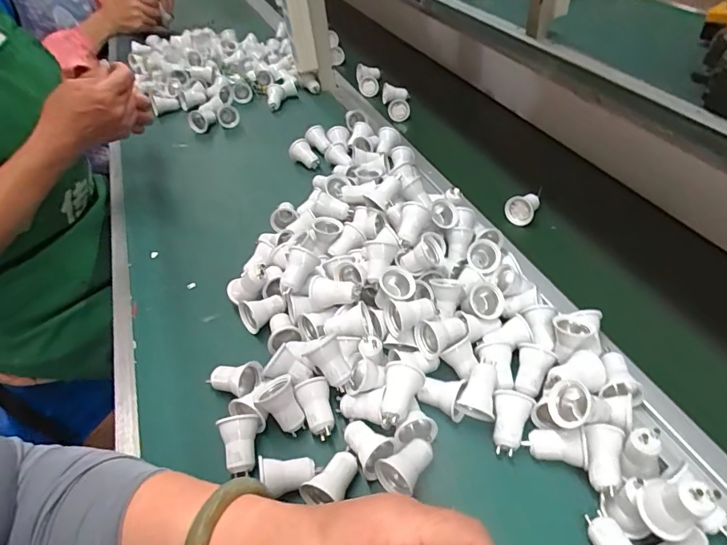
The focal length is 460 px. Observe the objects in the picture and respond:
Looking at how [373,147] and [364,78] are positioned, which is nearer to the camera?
[373,147]

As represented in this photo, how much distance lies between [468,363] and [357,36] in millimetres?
844

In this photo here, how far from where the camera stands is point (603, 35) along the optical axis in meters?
1.08

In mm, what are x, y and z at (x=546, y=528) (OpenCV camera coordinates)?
(129, 181, 316)

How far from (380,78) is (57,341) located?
0.68m

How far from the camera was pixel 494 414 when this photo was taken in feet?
1.17

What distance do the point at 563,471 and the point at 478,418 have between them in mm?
72

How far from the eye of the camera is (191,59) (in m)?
0.93

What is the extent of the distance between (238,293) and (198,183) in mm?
292

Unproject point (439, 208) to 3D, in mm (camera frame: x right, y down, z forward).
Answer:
(84, -70, 498)

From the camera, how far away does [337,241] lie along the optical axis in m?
0.50

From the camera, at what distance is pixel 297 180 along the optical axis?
2.166 feet

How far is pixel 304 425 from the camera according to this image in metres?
0.38

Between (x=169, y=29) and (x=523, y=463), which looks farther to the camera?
(x=169, y=29)

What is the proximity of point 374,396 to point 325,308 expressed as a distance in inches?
4.27

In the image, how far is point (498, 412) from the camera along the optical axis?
0.36 meters

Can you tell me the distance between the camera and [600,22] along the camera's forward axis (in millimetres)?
1055

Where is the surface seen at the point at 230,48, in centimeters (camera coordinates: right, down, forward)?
(-26.4, -44.8, 93.2)

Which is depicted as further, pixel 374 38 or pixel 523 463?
pixel 374 38

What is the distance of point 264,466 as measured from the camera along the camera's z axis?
34.3 centimetres

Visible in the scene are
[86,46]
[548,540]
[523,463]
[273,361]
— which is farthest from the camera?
[86,46]

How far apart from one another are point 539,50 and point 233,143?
0.66m

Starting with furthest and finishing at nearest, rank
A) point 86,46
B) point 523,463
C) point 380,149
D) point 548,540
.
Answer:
1. point 86,46
2. point 380,149
3. point 523,463
4. point 548,540
